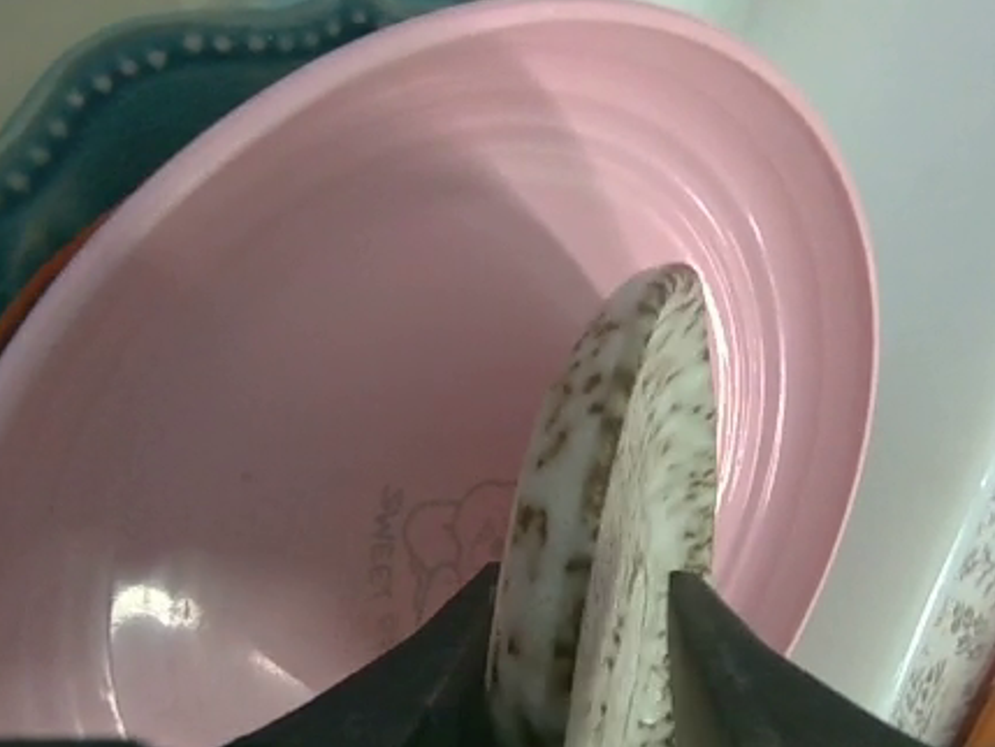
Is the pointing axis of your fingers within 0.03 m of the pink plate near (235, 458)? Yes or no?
No.
